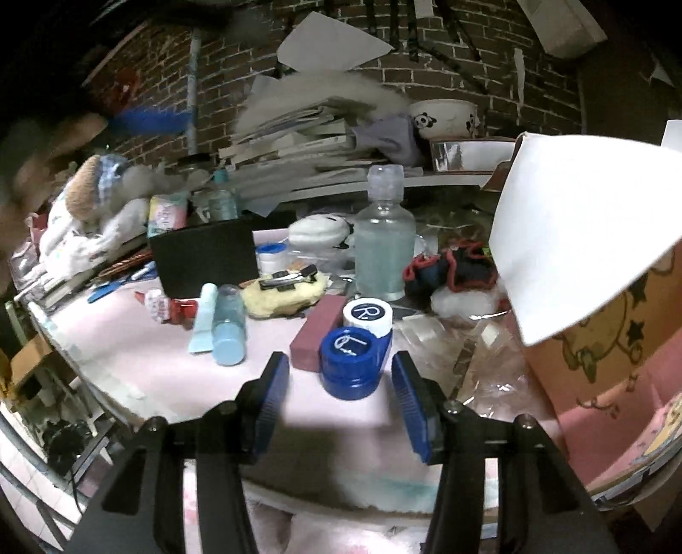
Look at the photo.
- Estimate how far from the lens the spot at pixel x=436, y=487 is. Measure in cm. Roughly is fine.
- 8 centimetres
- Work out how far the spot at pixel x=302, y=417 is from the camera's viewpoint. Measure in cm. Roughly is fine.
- 12 centimetres
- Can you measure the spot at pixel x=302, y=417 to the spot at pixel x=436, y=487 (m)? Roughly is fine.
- 0.07 metres
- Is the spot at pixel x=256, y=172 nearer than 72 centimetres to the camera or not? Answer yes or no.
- yes
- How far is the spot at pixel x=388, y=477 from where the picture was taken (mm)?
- 87 millimetres
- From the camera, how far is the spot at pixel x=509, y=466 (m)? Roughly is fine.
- 0.05 metres
